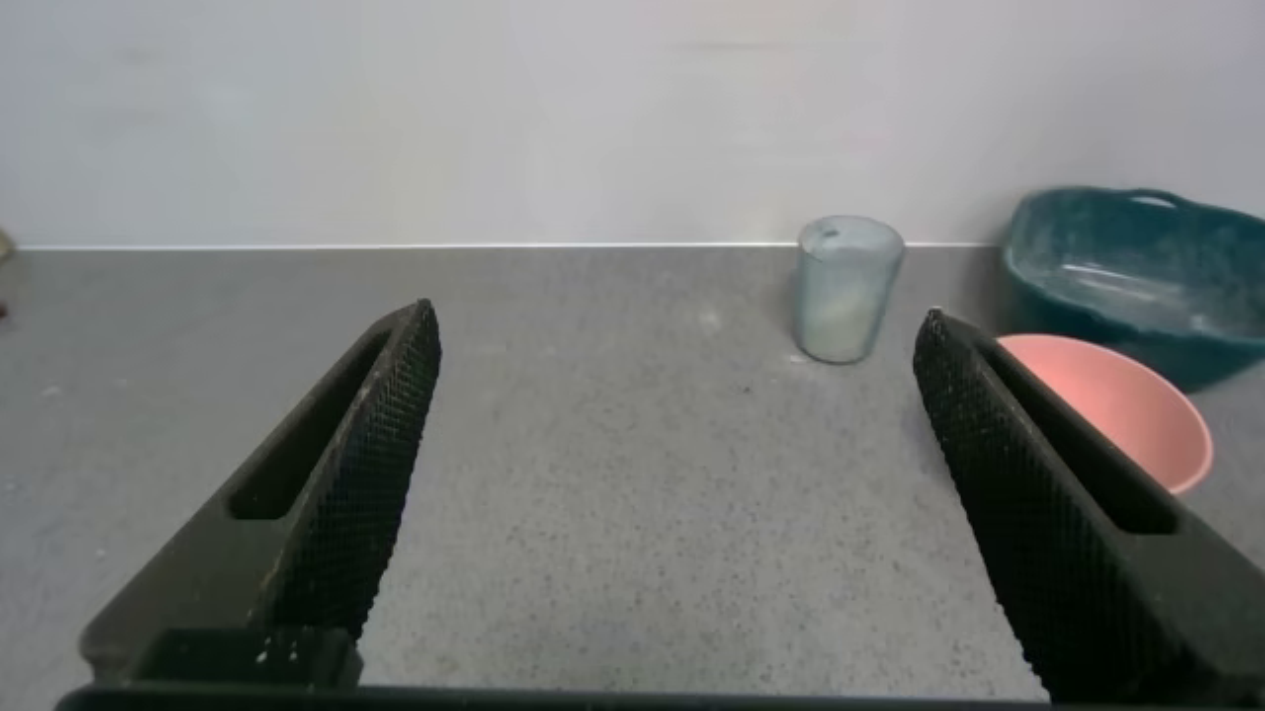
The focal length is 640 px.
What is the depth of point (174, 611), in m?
0.06
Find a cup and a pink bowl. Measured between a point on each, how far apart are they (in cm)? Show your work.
Cup: at (850, 291), depth: about 51.4 cm
Pink bowl: at (1119, 403), depth: about 44.6 cm
Offset across the image: about 18.7 cm
Depth offset = 51.4 - 44.6 = 6.8 cm
Straight-line distance = sqrt(offset across the image^2 + depth offset^2) = sqrt(18.7^2 + 6.8^2) = 19.9 cm
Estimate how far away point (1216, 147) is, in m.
0.60
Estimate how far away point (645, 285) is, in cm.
68.9
